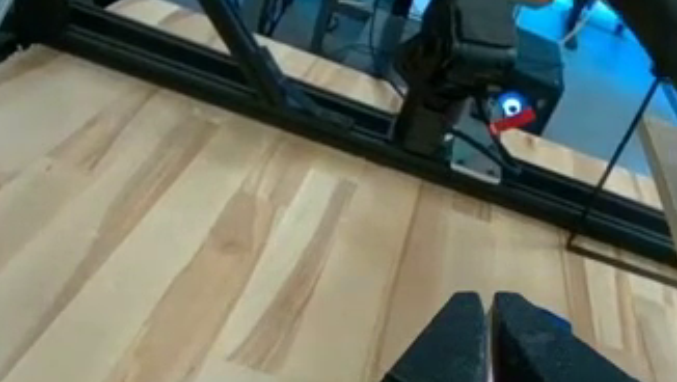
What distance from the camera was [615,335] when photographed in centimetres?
51.7

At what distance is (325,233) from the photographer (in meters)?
0.535

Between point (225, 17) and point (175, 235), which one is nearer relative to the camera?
point (175, 235)

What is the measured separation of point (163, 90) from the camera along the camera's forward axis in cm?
65.5

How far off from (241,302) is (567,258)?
30.5 centimetres

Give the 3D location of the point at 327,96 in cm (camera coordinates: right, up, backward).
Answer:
(-0.8, 9.4, -68.1)

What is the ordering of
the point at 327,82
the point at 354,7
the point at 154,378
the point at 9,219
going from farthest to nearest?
the point at 354,7 > the point at 327,82 > the point at 9,219 > the point at 154,378

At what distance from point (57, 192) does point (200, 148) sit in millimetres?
127

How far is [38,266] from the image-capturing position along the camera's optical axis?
0.439 meters

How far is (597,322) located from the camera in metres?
0.525

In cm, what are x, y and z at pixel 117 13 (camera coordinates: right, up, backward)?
(-21.2, 17.4, -70.2)

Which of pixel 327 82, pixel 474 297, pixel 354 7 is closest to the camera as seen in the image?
pixel 474 297

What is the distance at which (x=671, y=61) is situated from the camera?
15.83 inches

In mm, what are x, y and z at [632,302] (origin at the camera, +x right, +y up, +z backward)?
(258, -97, -558)

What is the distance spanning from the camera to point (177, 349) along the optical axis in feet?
1.340

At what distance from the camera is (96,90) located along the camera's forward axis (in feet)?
2.050

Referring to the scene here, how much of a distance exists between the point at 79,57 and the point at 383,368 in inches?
16.66

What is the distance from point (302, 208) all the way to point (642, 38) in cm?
28.8

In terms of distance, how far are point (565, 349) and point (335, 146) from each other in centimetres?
57.0

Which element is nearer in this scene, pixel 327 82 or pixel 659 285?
pixel 659 285

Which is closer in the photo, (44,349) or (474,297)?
(474,297)

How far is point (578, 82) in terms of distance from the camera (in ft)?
10.610

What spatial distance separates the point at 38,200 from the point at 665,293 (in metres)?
0.518
